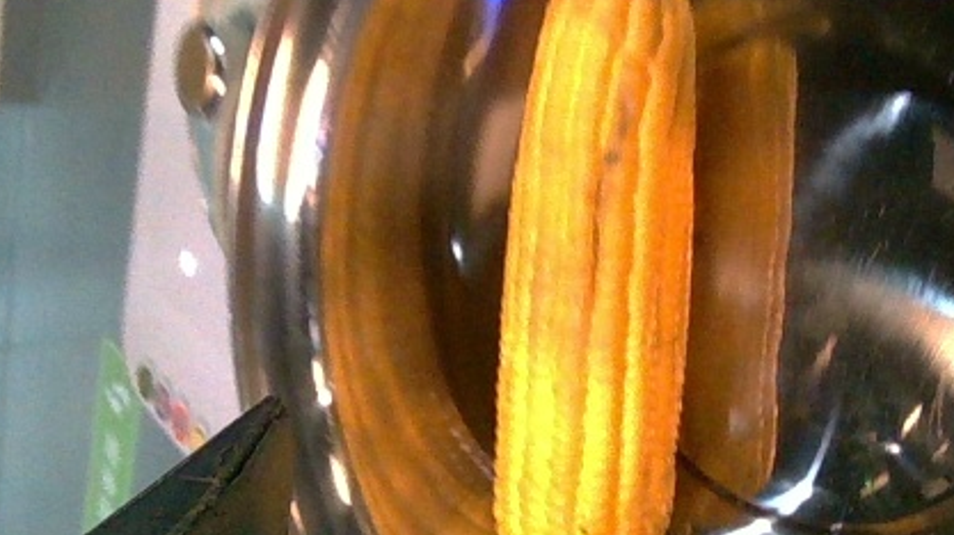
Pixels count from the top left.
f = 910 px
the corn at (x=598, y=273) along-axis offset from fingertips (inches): 4.2
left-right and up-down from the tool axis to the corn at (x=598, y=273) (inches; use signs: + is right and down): [-0.3, 1.9]
